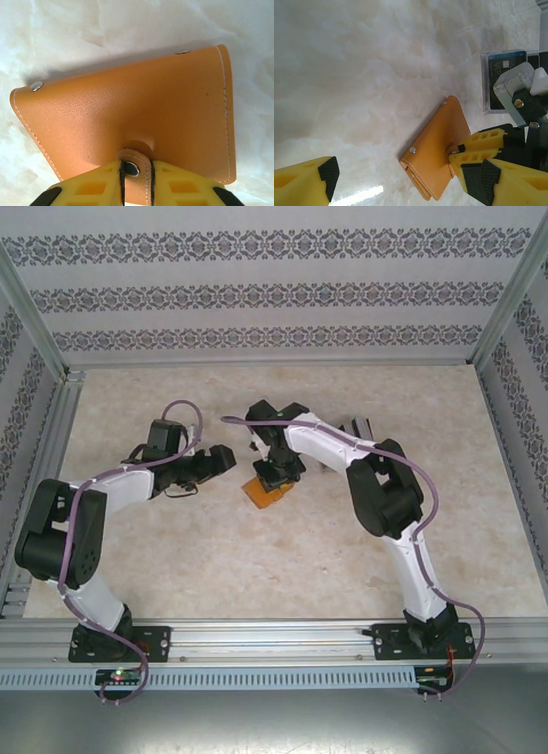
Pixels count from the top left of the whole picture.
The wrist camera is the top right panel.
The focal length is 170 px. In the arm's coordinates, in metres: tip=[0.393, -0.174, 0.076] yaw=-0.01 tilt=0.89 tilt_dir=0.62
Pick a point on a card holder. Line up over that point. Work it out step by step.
Card holder: pixel (438, 137)
Where the gripper would land: (357, 147)
Error right in the picture ≈ 0.091 m
Error up in the picture ≈ 0.000 m
Picture right, in the arm's axes = (cos(yaw), sin(yaw)) = (cos(-0.01), sin(-0.01)) = (1.000, -0.010)
Picture up, in the arm's axes = (-sin(yaw), cos(yaw)) = (0.010, 1.000)
Move = error right × picture right + error up × picture up = 0.091 × (1.000, -0.010) + 0.000 × (0.010, 1.000) = (0.091, -0.001) m
Target = tip + move = (0.393, -0.174) + (0.091, -0.001) = (0.484, -0.175) m
Length of the move = √(0.091² + (-0.001)²) = 0.091 m
Lined up to begin with (within 0.02 m)? 0.091 ≥ 0.02, so no
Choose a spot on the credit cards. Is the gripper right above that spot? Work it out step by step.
Credit cards: pixel (496, 69)
Where the gripper would land: (357, 147)
Error right in the picture ≈ 0.232 m
Error up in the picture ≈ 0.099 m
Picture right, in the arm's axes = (cos(yaw), sin(yaw)) = (cos(-0.01), sin(-0.01)) = (1.000, -0.010)
Picture up, in the arm's axes = (-sin(yaw), cos(yaw)) = (0.010, 1.000)
Move = error right × picture right + error up × picture up = 0.232 × (1.000, -0.010) + 0.099 × (0.010, 1.000) = (0.233, 0.097) m
Target = tip + move = (0.393, -0.174) + (0.233, 0.097) = (0.626, -0.077) m
Length of the move = √(0.233² + 0.097²) = 0.252 m
Lined up (within 0.02 m)? 0.252 ≥ 0.02, so no
